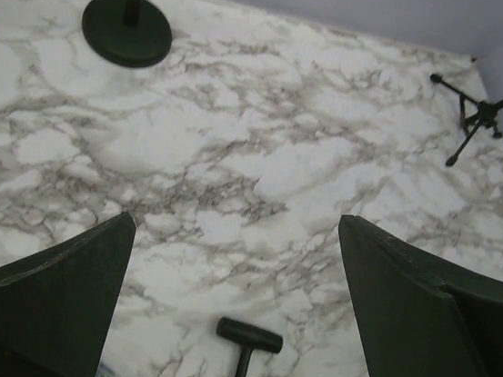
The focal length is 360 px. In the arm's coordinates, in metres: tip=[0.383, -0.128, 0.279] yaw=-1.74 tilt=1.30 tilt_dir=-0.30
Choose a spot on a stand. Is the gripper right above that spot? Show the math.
Stand: pixel (126, 30)
Going straight down, the gripper lands at: (142, 288)
Offset right in the picture ≈ -0.058 m
Offset up in the picture ≈ 0.305 m
Picture right, in the arm's axes = (cos(yaw), sin(yaw)) = (cos(-1.74), sin(-1.74)) = (-0.168, -0.986)
Picture up, in the arm's axes = (-sin(yaw), cos(yaw)) = (0.986, -0.168)
Move = offset right * picture right + offset up * picture up = -0.058 * (-0.168, -0.986) + 0.305 * (0.986, -0.168) = (0.310, 0.006) m
New position = tip + move = (0.383, -0.128) + (0.310, 0.006) = (0.693, -0.122) m
Length of the move = sqrt(0.310^2 + 0.006^2) = 0.310 m
Lined up (within 0.02 m)? 0.310 >= 0.02, so no
